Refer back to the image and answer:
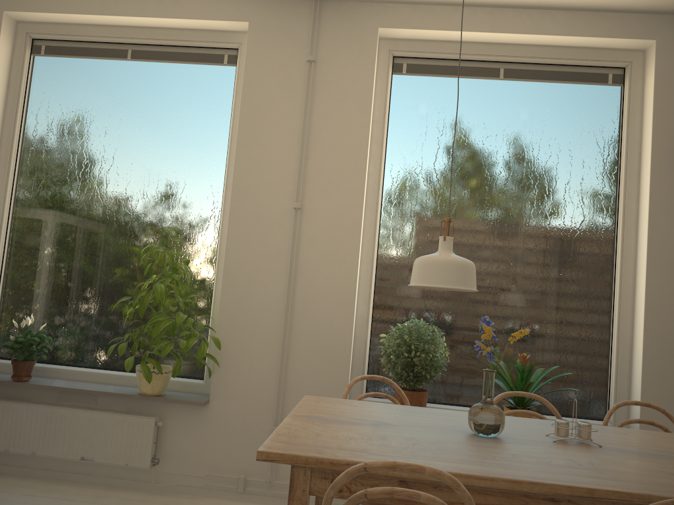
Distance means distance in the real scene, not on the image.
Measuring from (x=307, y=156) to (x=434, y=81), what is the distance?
0.91m

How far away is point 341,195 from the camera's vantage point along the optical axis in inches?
131

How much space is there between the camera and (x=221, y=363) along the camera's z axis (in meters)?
3.30

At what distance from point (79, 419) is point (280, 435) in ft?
6.77

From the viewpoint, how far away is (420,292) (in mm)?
3418

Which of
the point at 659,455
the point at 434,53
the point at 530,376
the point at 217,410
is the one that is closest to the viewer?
the point at 659,455

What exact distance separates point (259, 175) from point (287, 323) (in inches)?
34.2

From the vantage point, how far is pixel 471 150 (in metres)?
3.47

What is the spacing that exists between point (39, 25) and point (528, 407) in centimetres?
377

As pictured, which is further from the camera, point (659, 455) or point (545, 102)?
point (545, 102)

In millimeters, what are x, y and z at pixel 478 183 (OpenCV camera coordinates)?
(834, -381, 3448)

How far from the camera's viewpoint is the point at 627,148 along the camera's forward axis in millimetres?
3365

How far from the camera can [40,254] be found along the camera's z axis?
364cm

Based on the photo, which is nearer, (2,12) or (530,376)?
(530,376)

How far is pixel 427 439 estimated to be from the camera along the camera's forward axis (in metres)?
1.78

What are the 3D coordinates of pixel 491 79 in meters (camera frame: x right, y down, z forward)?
(0.93, -1.01, 3.50)

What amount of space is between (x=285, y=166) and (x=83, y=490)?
2.11m

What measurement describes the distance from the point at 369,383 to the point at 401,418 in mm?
1341

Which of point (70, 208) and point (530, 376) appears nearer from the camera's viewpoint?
point (530, 376)

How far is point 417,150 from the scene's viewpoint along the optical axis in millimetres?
3497

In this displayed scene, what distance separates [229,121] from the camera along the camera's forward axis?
3.61 metres

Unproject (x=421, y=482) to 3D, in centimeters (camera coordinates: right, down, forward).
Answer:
(21, 59, 147)

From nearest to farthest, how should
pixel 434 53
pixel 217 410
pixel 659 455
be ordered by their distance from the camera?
pixel 659 455 < pixel 217 410 < pixel 434 53
